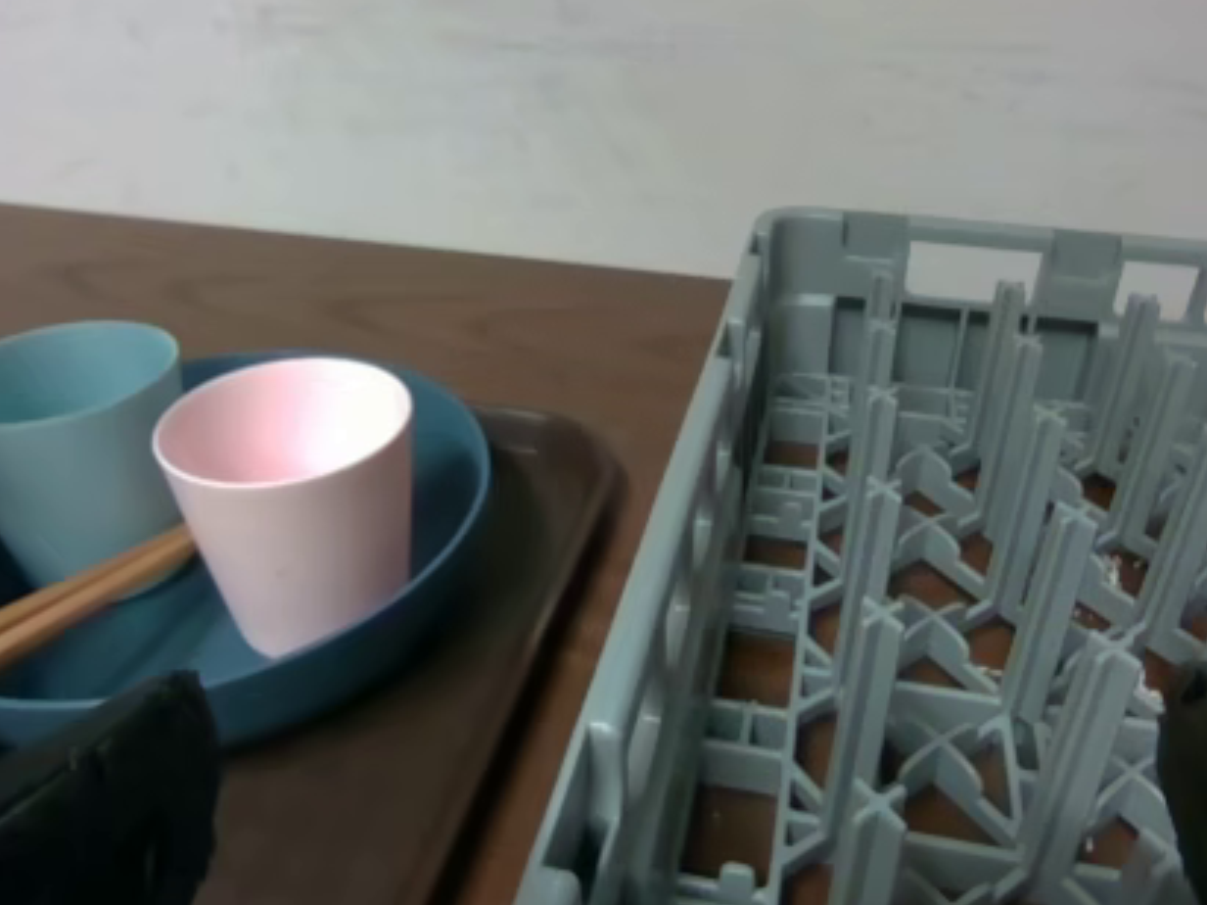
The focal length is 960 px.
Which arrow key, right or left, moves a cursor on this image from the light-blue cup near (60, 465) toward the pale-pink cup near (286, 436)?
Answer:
right
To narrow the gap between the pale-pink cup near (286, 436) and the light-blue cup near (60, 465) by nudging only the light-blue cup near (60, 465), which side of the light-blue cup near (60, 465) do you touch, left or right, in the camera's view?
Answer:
left
